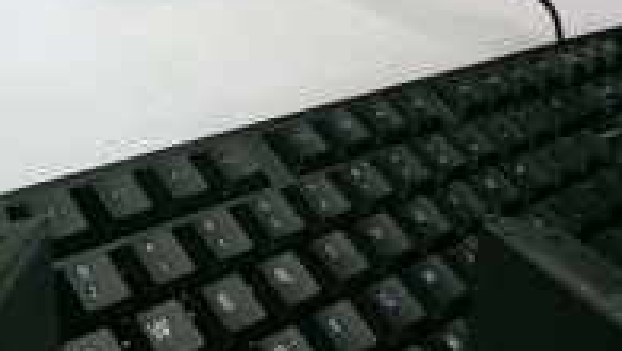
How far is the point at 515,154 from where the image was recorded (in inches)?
10.54

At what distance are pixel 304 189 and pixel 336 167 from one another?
1.7 cm

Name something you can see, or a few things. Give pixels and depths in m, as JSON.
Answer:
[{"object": "letter keys", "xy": [234, 304], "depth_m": 0.168}]

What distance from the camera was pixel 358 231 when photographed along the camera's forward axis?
0.204m

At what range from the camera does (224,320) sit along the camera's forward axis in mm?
164

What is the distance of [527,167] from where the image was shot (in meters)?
0.257

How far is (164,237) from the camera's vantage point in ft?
0.570

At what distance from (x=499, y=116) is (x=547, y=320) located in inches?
7.65

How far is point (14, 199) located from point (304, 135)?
9.3 cm

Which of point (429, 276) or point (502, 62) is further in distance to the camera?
point (502, 62)

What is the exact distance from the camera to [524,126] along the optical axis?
27.5 centimetres

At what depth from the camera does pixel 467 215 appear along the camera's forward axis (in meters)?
0.226

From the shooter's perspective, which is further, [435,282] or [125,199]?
[435,282]

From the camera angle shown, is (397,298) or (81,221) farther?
(397,298)

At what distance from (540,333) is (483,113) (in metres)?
0.200

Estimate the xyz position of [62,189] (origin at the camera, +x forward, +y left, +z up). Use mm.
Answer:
(173, 65, -4)

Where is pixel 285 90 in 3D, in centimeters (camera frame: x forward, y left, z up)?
(27.7, 1.1, 3.3)

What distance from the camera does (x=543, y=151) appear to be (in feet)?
0.881
